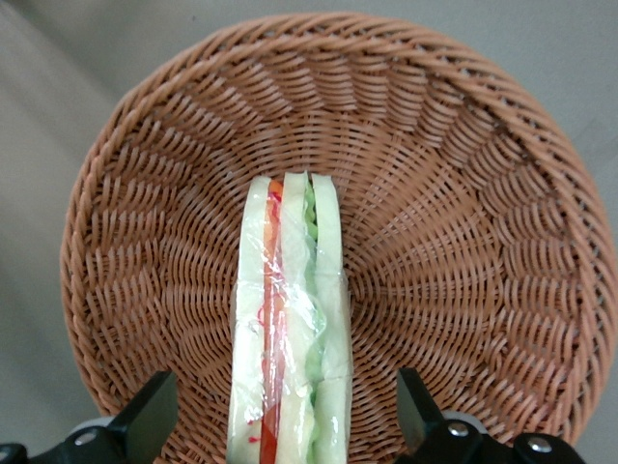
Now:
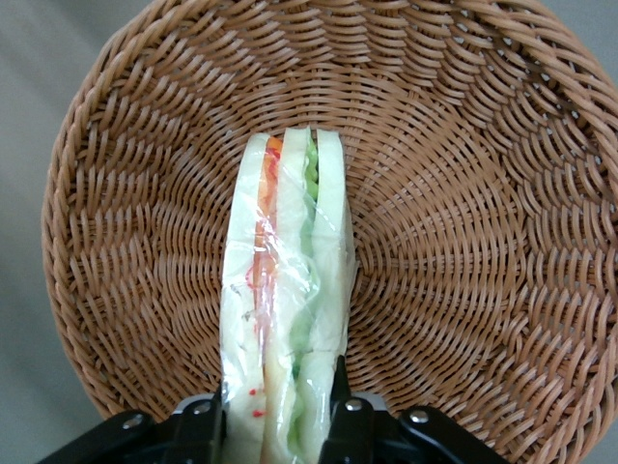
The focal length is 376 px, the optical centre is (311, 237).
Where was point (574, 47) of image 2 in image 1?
[531, 107]
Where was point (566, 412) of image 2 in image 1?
[540, 425]
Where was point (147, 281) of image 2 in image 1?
[155, 310]
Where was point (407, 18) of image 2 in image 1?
[387, 77]
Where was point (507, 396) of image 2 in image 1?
[489, 411]
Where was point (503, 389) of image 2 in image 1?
[486, 404]
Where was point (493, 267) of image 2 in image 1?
[474, 292]
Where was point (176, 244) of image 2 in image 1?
[182, 275]
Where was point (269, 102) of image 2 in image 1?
[266, 146]
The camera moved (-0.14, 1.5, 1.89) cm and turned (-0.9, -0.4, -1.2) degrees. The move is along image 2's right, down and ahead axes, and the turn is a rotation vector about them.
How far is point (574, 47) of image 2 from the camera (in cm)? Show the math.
In image 1: (531, 107)
Lens distortion: small
With the camera's turn undone = (531, 107) rotated by (0.9, 0.4, 1.2) degrees = (539, 105)
Shift in y = 105 - 47 = 58 px
Pixels from centre = 105 - 237 = -132 px
Depth = (focal length * move down - pixels from centre * move ahead) / shift = (376 * 1.5 - (-132) * 1.89) / 58 = (564 - (-249.48)) / 58 = 813.48 / 58 = 14.0 cm
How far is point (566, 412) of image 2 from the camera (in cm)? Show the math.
In image 1: (540, 425)
Lens distortion: small
With the camera's turn undone = (540, 425) rotated by (0.9, 0.4, 1.2) degrees = (538, 423)
Shift in x = 538 - 566 = -28 px
Pixels from centre = 538 - 311 = 227 px
Depth = (focal length * move right - pixels from centre * move ahead) / shift = (376 * (-0.14) - 227 * 1.89) / (-28) = (-52.64 - 429.03) / (-28) = -481.67 / (-28) = 17.2 cm
